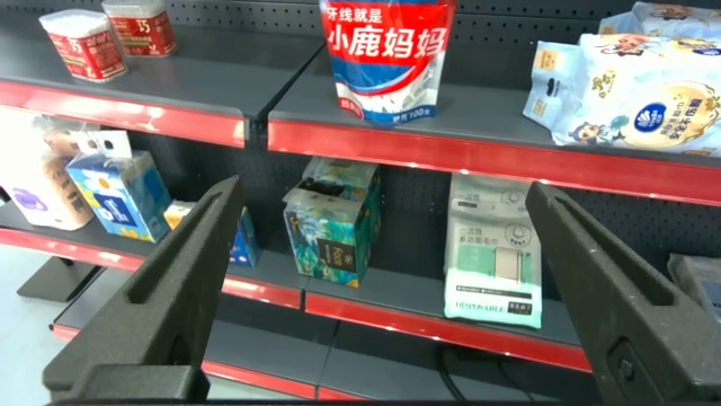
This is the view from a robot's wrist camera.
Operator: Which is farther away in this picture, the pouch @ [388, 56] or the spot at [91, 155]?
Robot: the spot at [91, 155]
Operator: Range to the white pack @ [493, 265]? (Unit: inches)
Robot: 26.6 inches
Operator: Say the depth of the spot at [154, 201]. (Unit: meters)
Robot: 0.756 meters
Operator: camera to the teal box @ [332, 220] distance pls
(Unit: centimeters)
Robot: 60.8 centimeters
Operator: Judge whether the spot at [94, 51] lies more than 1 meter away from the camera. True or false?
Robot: false
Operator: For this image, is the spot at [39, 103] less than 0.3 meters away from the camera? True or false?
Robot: false
